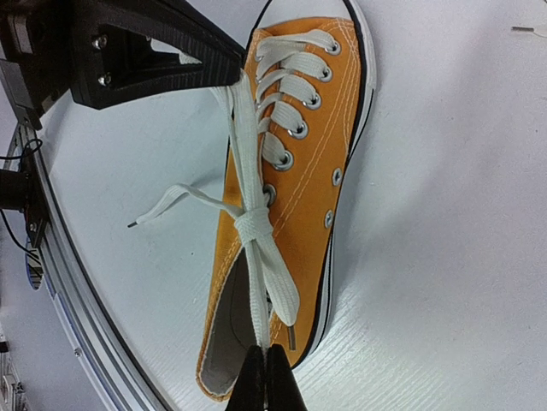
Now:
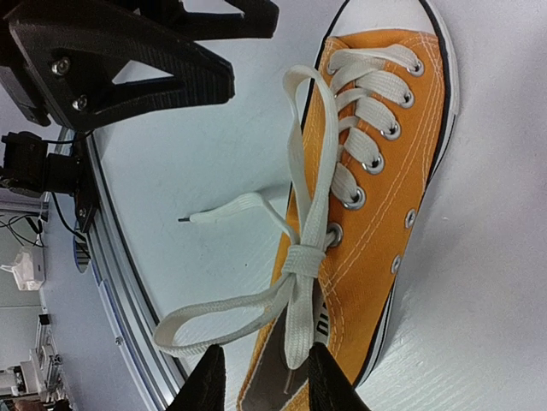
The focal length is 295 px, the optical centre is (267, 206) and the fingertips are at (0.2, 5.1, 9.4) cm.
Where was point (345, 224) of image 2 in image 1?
[278, 184]
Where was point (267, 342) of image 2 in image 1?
[217, 311]
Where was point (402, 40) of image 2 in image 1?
[320, 26]
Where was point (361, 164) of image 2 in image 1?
[287, 131]
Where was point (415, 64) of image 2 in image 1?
[333, 45]
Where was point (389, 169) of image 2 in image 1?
[313, 133]
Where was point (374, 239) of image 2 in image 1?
[305, 195]
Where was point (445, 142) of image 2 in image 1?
[365, 113]
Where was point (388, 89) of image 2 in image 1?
[308, 67]
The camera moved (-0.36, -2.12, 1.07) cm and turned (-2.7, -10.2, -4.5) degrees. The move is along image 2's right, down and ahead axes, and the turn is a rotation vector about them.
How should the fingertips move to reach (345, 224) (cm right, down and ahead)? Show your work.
Match in image 1: (278, 184)
Lens distortion: small
With the camera's turn undone = (278, 184) rotated by (2.7, 10.2, 4.5) degrees = (334, 172)
Shift in y = 172 - 224 = -52 px
Pixels from centre = 172 - 206 = -34 px
Depth = (focal length * move down - pixels from centre * move ahead) / shift = (295 * (-2.12) - (-34) * 1.07) / (-52) = (-625.4 - (-36.38)) / (-52) = -589.02 / (-52) = 11.3 cm
Right of the camera = (x - centre x) * depth / focal length = (345 - 267) * 11.3 / 295 = 3.0 cm
Down from the camera = (y - centre y) * depth / focal length = (224 - 206) * 11.3 / 295 = 0.7 cm
Offset = (right, down, depth) - fingertips = (3.0, 0.7, 11.3) - (0.2, 5.1, 9.4) = (2.8, -4.4, 1.9) cm
Between the fingers? no
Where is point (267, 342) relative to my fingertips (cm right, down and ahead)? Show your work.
Match in image 1: (217, 311)
Lens distortion: too large to triangulate
Depth: about 13.1 cm
Right of the camera: about 0.0 cm
Down from the camera: about 6.5 cm
Offset = (right, down, depth) - fingertips = (0.0, 6.5, 13.1) - (0.2, 5.1, 9.4) = (-0.2, 1.4, 3.7) cm
Between the fingers? no
